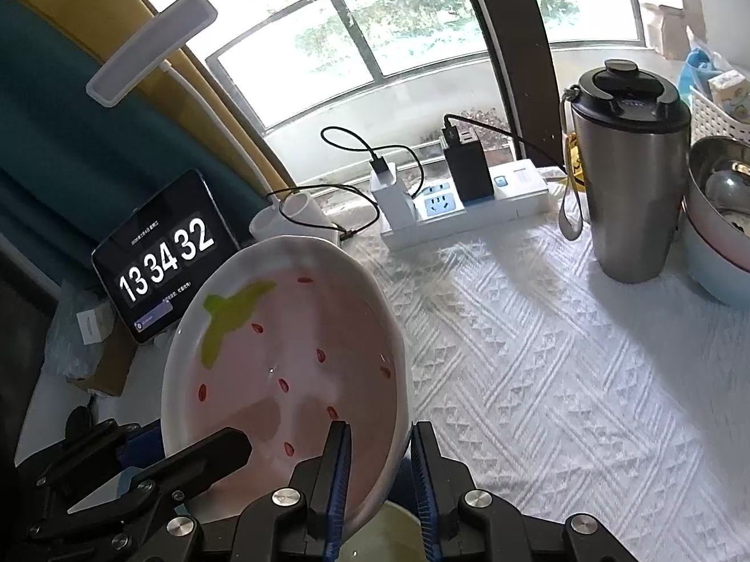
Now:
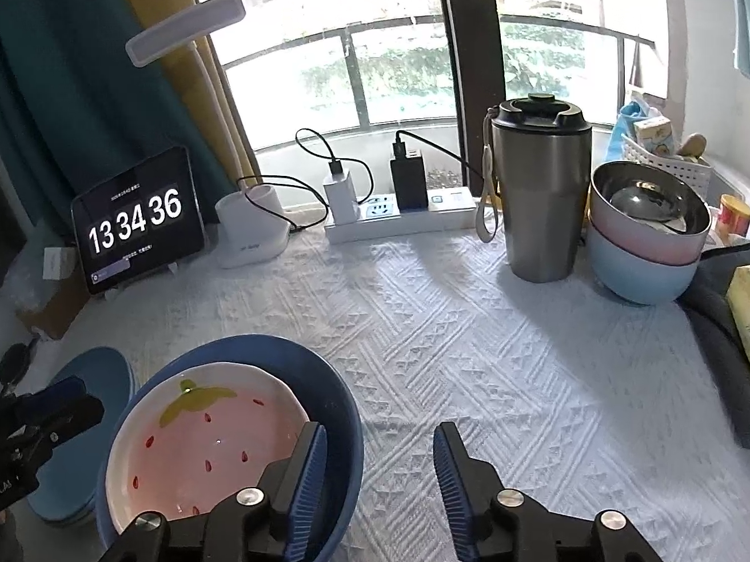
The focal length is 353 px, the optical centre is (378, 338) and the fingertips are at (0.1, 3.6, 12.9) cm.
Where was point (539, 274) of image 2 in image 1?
[632, 275]
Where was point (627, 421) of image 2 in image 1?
[726, 453]
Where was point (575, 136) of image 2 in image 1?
[678, 132]
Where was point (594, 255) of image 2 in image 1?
[689, 251]
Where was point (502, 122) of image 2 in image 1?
[589, 111]
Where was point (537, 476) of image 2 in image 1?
[642, 523]
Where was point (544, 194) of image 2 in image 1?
[643, 200]
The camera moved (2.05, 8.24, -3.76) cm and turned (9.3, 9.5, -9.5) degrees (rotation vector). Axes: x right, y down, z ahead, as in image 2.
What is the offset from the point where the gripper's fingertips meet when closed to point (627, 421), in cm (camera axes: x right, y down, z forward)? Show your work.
Same point in image 1: (726, 453)
Lens distortion: too large to triangulate
Depth ≈ 19.8 cm
Right of the camera ≈ 17.6 cm
Down from the camera ≈ 5.8 cm
From the fingertips = (right, down, depth) - fingertips = (17.6, 5.8, 19.8) - (0.1, 3.6, 12.9) = (17.5, 2.2, 6.9) cm
Would closing now pinch that exact spot? no
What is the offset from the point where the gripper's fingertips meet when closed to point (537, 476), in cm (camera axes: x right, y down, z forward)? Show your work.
Same point in image 1: (642, 523)
Lens distortion: too large to triangulate
Depth ≈ 19.3 cm
Right of the camera ≈ 9.9 cm
Down from the camera ≈ 8.7 cm
From the fingertips = (right, down, depth) - fingertips = (9.9, 8.7, 19.3) - (0.1, 3.6, 12.9) = (9.8, 5.1, 6.4) cm
Would closing now pinch that exact spot? no
